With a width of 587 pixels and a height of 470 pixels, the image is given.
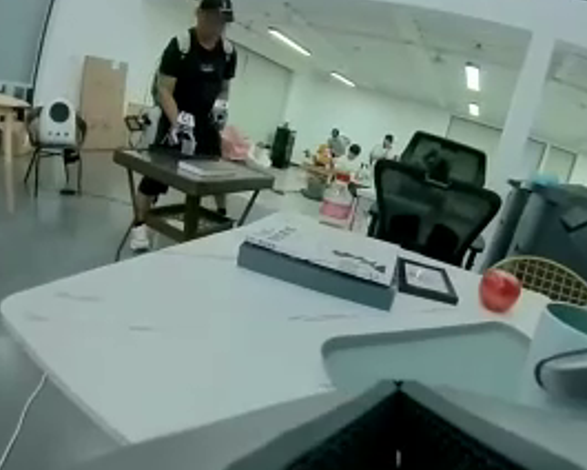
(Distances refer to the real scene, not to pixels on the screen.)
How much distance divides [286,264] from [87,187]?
10.897 ft

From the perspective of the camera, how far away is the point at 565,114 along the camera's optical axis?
11.070 ft

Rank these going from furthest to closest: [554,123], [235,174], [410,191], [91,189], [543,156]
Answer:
[543,156] > [554,123] > [91,189] > [235,174] > [410,191]

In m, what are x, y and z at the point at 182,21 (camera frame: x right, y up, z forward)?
(-1.988, 3.438, 5.070)

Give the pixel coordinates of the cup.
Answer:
(585, 331)

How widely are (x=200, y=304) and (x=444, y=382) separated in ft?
1.005

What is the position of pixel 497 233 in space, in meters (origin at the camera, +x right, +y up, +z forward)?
(1.365, -0.002, 1.979)

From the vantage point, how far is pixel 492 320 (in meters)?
0.498

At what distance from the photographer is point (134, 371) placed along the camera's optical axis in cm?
29.9

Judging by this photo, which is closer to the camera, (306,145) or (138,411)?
(138,411)

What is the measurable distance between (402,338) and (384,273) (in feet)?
0.383

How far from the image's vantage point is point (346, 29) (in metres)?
4.203

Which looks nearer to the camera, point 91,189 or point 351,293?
point 351,293

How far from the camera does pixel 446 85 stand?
12.981 ft

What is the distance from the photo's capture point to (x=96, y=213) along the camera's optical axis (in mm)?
2598

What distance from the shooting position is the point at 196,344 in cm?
35.3

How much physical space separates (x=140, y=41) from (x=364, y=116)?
360.8 cm

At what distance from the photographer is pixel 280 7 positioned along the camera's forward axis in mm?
4010
